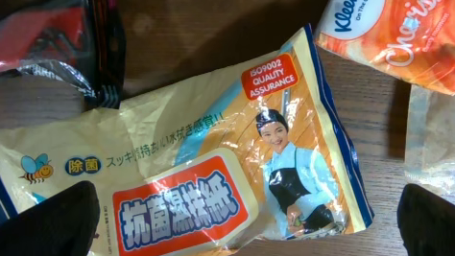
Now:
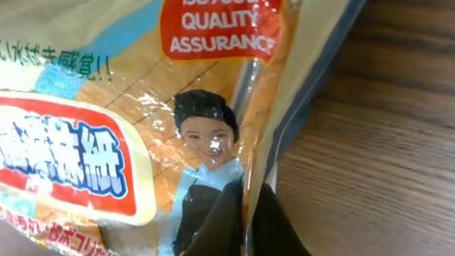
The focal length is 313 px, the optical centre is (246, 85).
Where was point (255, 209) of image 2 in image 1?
on the gripper
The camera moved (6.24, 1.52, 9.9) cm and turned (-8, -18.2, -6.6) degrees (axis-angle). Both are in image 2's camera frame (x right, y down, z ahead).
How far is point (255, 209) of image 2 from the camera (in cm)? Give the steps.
Match in image 1: it moves with the camera, so can't triangulate
Estimated depth ≈ 7.7 cm
